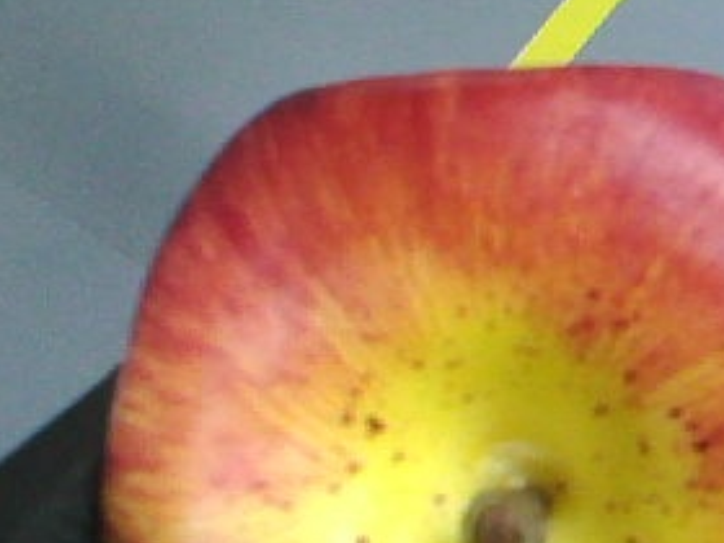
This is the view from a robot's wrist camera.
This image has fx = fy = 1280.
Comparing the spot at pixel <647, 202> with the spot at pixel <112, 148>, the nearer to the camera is the spot at pixel <647, 202>.
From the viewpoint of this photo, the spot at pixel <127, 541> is 10.2 centimetres away.
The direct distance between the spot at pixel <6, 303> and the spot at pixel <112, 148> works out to 19.6 centimetres.
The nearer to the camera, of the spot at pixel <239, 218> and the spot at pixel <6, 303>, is the spot at pixel <239, 218>.
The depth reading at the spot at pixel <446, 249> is 11.1 centimetres.
